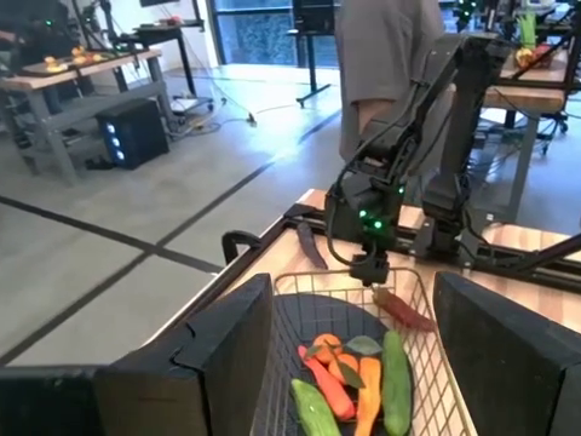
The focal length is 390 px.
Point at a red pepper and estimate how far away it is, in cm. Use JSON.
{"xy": [389, 302], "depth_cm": 68.3}
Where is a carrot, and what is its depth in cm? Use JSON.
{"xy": [340, 403], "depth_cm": 51.4}
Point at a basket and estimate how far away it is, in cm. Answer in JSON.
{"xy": [321, 302], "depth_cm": 72.8}
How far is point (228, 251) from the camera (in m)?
0.895
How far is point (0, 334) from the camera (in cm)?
187.9
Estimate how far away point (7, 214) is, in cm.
291.0
